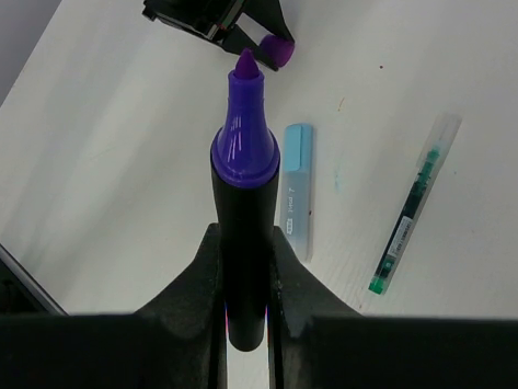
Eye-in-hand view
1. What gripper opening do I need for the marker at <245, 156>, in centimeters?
1.5
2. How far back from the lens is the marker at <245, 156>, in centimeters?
9.7
